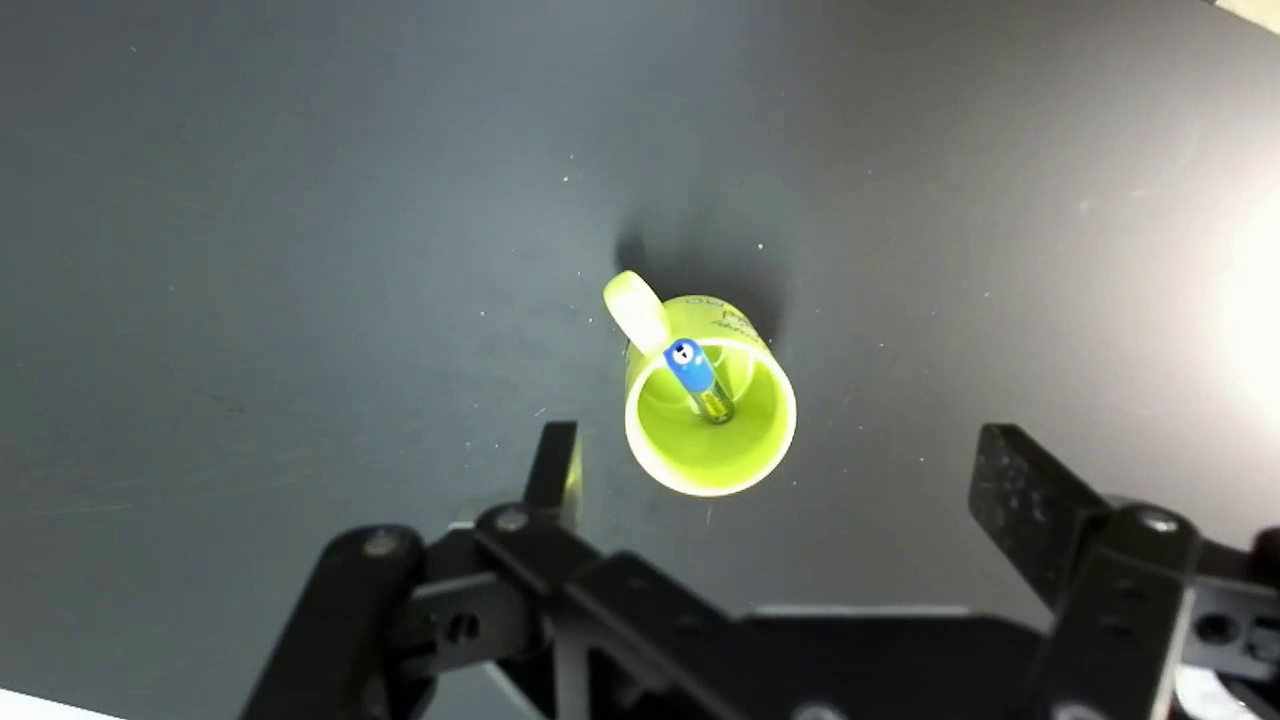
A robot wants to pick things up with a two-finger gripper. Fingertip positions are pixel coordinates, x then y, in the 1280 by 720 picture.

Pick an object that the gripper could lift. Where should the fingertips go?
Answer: [[615, 374], [784, 350]]

